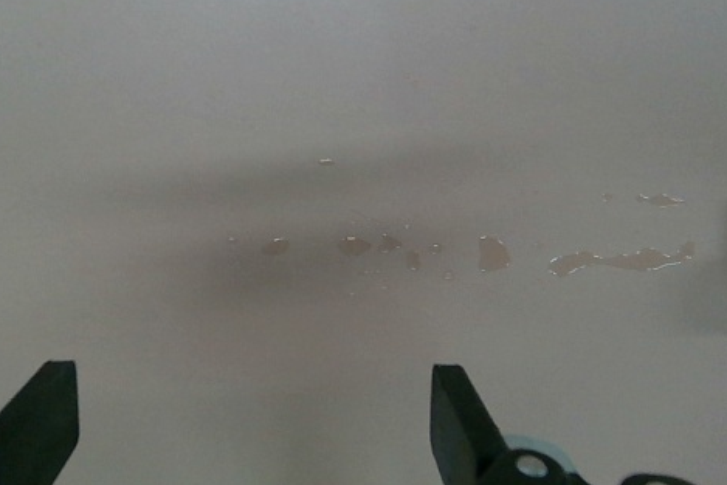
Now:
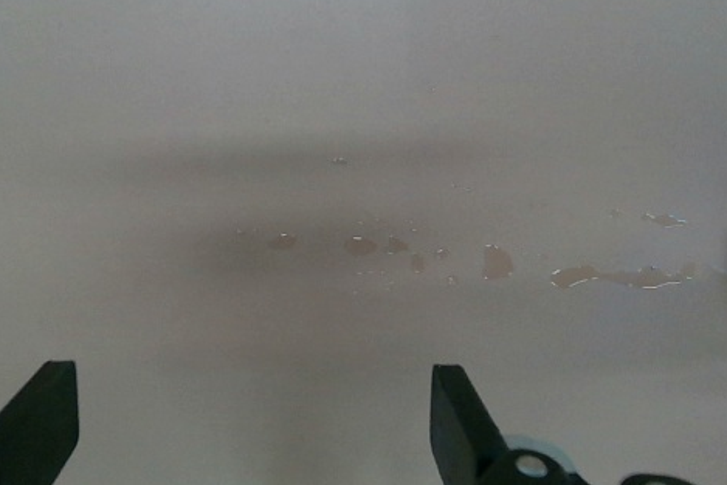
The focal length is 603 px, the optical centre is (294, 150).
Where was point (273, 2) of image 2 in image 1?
[249, 7]
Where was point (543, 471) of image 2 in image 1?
on the gripper
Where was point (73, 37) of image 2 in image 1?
[54, 56]
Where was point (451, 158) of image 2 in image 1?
[439, 152]
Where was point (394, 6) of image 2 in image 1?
[370, 4]
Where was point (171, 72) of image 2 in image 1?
[152, 83]
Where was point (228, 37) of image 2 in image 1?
[207, 46]
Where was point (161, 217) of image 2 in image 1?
[153, 229]
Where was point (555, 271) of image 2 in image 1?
[553, 259]
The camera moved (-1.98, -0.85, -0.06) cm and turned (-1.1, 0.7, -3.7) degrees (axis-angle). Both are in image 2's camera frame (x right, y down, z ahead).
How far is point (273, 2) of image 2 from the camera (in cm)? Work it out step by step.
In image 1: (249, 7)
Lens distortion: small
Without the rotation = (249, 7) rotated by (1.1, -0.7, 3.7) degrees = (251, -8)
Parallax in x = 251 - 273 = -22 px
Pixels from centre = 251 - 294 = -43 px
Depth = (focal length * move right - pixels from centre * move ahead) / parallax = (603 * (-1.98) - (-43) * (-0.06)) / (-22) = (-1193.94 - 2.58) / (-22) = -1196.52 / (-22) = 54.4 cm
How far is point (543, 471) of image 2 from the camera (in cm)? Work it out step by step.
In image 1: it moves with the camera, so can't triangulate
Depth by eye: about 10.3 cm
